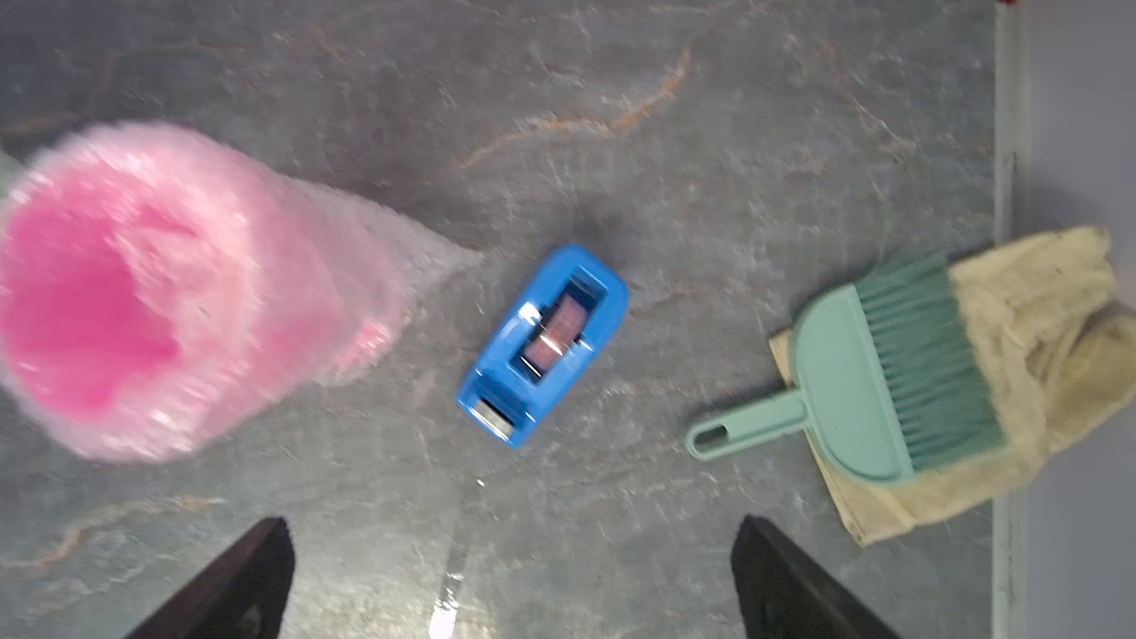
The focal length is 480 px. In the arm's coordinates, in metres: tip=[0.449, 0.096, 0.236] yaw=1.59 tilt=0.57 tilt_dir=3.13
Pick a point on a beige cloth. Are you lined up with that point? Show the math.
Beige cloth: at (1038, 337)
Going straight down, the gripper lands at: (503, 409)
Offset right in the image ≈ 0.356 m
Offset up in the image ≈ 0.040 m
Image right, in the arm's axes = (cos(yaw), sin(yaw)) = (cos(1.59), sin(1.59)) = (-0.019, 1.000)
Image up, in the arm's axes = (-sin(yaw), cos(yaw)) = (-1.000, -0.019)
Move = offset right * image right + offset up * image up = 0.356 * (-0.019, 1.000) + 0.040 * (-1.000, -0.019) = (-0.047, 0.355) m
Target = tip + move = (0.449, 0.096) + (-0.047, 0.355) = (0.402, 0.451) m
Length of the move = sqrt((-0.047)^2 + 0.355^2) = 0.358 m
Lined up (within 0.02 m)? 0.358 >= 0.02, so no
